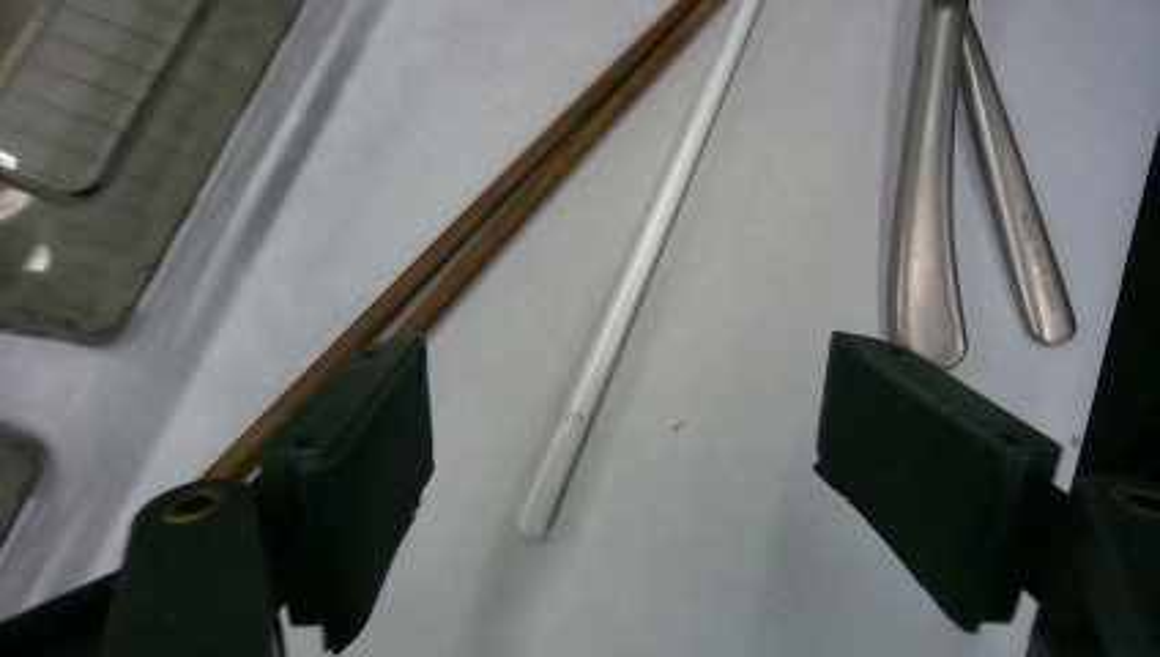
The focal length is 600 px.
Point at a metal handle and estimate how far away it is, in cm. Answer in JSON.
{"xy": [1030, 253], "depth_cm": 16.9}
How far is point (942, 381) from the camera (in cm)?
8.0
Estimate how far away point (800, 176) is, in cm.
17.7
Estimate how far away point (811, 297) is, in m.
0.170
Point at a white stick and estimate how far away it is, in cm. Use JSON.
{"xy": [554, 474], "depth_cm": 16.1}
